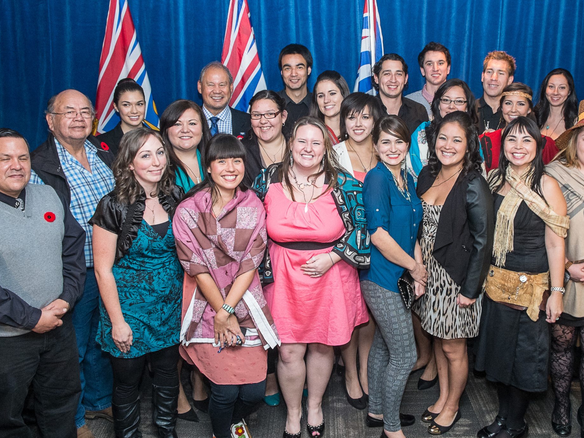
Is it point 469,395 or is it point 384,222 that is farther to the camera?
point 469,395

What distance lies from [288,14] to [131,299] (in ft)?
9.63

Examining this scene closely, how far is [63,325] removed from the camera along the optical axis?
2437 millimetres

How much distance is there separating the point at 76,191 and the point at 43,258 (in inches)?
21.8

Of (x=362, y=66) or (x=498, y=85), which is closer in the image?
(x=498, y=85)

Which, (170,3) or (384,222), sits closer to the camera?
(384,222)

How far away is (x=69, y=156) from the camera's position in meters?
2.82

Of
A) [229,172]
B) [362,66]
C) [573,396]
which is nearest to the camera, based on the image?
[229,172]

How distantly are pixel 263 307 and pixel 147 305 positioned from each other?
53 cm

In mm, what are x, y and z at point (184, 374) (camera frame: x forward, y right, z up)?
(3498, -699, -1021)

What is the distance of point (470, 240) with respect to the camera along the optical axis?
2.42m

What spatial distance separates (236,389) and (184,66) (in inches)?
117

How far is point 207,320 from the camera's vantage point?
2434 millimetres

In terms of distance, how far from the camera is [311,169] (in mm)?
2543

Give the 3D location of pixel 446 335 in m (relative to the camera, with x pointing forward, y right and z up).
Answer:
(2.52, 0.76, -0.57)

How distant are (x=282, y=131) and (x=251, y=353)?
1.53m

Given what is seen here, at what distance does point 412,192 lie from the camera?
2.59 meters

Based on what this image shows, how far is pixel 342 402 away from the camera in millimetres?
3084

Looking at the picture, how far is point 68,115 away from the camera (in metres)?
2.79

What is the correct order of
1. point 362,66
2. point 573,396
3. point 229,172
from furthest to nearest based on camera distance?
point 362,66 > point 573,396 > point 229,172

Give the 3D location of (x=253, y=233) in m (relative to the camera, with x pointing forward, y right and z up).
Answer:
(2.41, -0.17, -0.06)

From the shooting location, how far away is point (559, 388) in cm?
267

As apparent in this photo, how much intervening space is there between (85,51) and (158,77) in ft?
1.98
